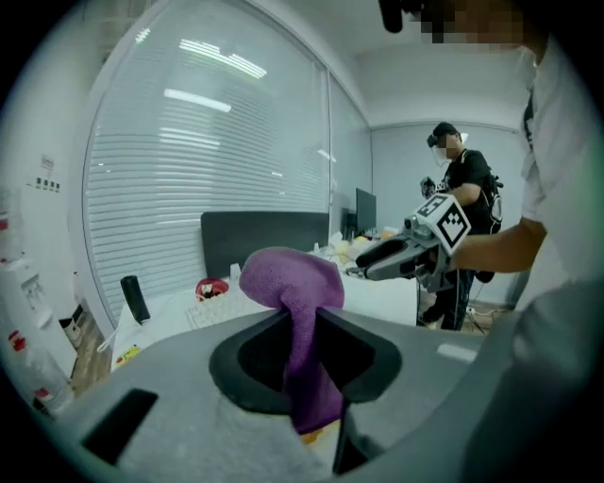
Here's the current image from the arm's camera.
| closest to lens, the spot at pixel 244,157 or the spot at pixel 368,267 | spot at pixel 368,267 |
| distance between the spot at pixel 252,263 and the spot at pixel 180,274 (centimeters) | 46 |
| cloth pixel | 294,302 |
